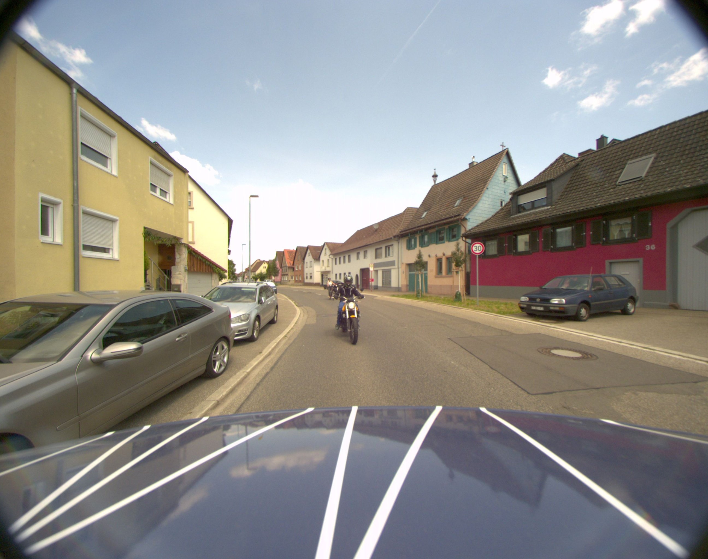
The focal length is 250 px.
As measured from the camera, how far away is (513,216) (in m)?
15.3

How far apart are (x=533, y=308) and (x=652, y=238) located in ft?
22.0

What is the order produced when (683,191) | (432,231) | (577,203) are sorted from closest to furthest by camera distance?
(683,191) → (577,203) → (432,231)

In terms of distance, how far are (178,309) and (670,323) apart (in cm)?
1270

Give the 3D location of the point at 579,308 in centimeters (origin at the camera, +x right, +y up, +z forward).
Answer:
(661, -76, 733)

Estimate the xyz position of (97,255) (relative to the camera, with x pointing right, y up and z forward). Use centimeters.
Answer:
(-803, 83, 775)

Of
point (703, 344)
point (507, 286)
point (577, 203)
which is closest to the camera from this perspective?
point (703, 344)

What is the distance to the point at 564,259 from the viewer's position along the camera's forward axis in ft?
41.4

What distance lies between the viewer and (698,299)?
8963 mm

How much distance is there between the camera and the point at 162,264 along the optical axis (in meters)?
12.2

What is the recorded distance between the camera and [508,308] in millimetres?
11567

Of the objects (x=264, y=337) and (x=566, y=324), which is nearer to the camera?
(x=264, y=337)

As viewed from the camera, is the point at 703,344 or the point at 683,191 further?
the point at 683,191

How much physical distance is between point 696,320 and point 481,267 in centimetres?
985

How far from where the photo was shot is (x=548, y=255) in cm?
1331

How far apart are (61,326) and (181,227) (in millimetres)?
11351

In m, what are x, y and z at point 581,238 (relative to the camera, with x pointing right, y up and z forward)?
(10.86, 2.12, 11.96)

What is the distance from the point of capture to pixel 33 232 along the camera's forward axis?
5.80 m

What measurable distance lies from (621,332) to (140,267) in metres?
15.3

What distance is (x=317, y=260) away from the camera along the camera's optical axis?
5623 centimetres

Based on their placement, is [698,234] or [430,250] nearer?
[698,234]

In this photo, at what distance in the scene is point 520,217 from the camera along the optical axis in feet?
48.0

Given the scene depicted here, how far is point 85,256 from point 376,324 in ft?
29.9
